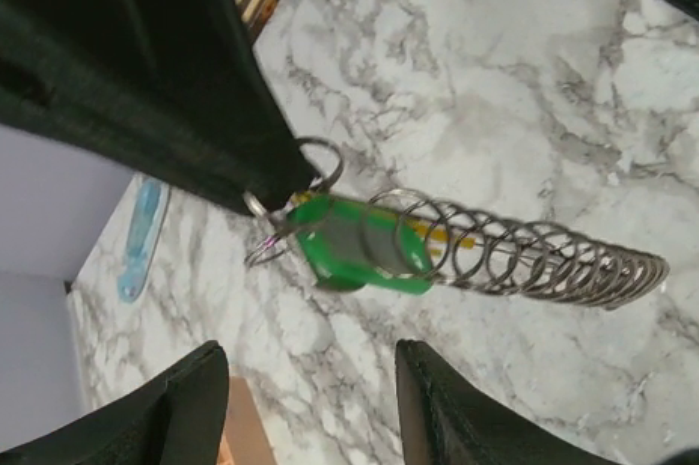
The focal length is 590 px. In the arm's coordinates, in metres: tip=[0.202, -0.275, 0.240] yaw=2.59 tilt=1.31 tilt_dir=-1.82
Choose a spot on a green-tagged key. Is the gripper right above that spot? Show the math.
Green-tagged key: pixel (357, 247)
Where the gripper would land: (651, 404)
Error right in the image ≈ 0.024 m, ignoring height (the point only appears left of the landing spot because of the viewpoint)
Error up in the image ≈ 0.021 m
Image right, in the arm's axes = (cos(yaw), sin(yaw)) = (cos(2.59), sin(2.59)) = (-0.852, 0.524)
Image up, in the arm's axes = (-sin(yaw), cos(yaw)) = (-0.524, -0.852)
Move = error right × image right + error up × image up = 0.024 × (-0.852, 0.524) + 0.021 × (-0.524, -0.852) = (-0.031, -0.005) m
Goal = tip + move = (0.202, -0.275) + (-0.031, -0.005) = (0.171, -0.280) m
Distance to move = √((-0.031)² + (-0.005)²) = 0.031 m
Lined up (within 0.02 m)? 0.031 ≥ 0.02, so no
